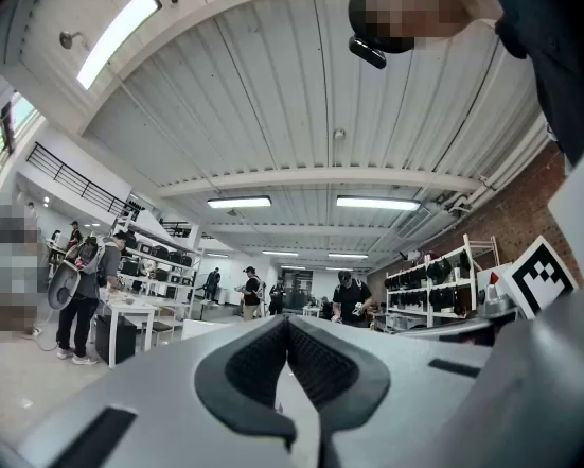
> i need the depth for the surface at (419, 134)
The range from the camera to the surface at (419, 134) is 1.36 m.
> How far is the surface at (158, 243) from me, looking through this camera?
The surface at (158, 243) appears at a camera distance of 2.63 m.
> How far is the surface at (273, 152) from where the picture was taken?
The z-distance from the camera to the surface at (273, 152) is 1.94 m.
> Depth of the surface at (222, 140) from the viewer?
Looking through the camera, the surface at (222, 140) is about 1.76 m away.
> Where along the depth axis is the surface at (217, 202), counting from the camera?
The surface at (217, 202) is at a depth of 2.53 m.
